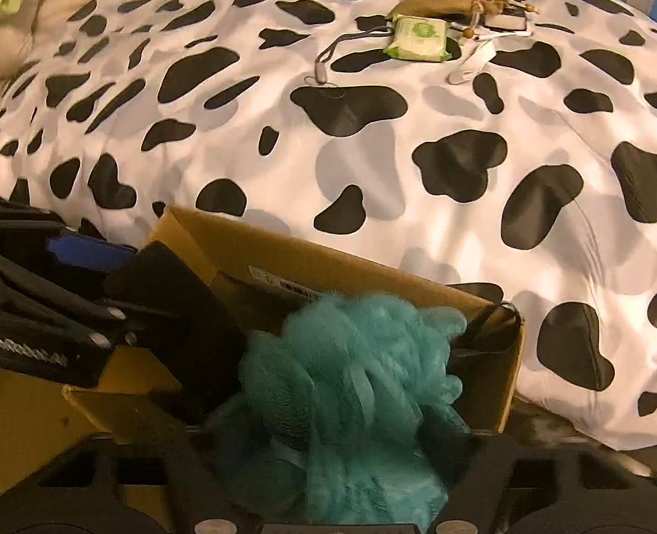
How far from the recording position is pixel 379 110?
327mm

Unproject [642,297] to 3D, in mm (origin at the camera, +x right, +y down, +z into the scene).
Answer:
(216, 14, 222)

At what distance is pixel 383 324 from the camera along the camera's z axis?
5.23 inches

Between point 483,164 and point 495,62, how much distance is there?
6.58 inches

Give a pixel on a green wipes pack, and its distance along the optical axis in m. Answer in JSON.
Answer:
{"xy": [420, 38], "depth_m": 0.362}

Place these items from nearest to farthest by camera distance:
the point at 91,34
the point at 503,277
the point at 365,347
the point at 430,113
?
the point at 365,347, the point at 503,277, the point at 430,113, the point at 91,34

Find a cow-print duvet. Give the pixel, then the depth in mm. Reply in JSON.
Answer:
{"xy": [453, 153], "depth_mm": 293}

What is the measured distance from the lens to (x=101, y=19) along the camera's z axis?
0.59 meters

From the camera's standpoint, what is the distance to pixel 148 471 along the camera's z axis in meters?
0.07

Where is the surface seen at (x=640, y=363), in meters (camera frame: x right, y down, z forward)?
(0.224, 0.062, 0.225)

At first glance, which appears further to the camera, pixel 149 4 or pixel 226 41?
pixel 149 4

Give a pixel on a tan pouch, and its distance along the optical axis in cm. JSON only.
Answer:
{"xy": [448, 3], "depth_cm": 38.3}

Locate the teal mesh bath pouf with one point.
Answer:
(355,367)

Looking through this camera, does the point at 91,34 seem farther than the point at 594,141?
Yes

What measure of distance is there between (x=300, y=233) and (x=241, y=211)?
2.16 inches

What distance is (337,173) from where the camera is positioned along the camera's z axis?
306 mm

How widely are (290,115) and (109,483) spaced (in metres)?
0.33

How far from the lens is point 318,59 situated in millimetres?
387

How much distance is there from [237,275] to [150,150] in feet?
0.51

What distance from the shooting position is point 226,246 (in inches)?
12.06

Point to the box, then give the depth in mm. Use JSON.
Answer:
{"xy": [502, 372], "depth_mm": 207}

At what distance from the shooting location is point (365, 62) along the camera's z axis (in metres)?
0.38
